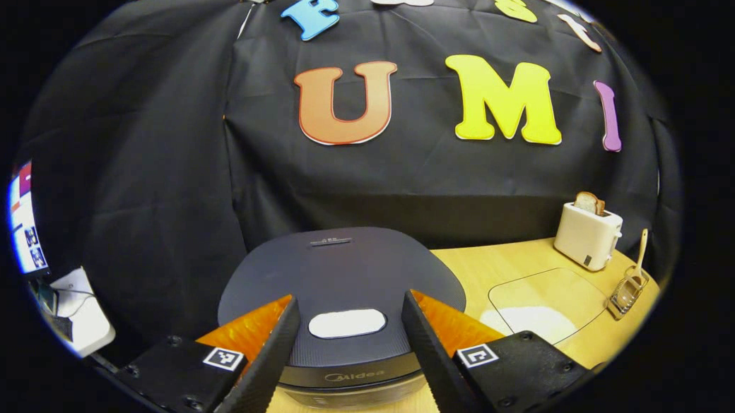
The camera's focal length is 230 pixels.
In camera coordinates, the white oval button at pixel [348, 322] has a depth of 5 in.
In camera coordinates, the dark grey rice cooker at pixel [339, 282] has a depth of 7 in.
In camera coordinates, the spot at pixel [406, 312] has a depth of 5 in.
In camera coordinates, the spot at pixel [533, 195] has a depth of 20 in.
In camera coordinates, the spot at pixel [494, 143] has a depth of 20 in.
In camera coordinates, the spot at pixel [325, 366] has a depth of 4 in.
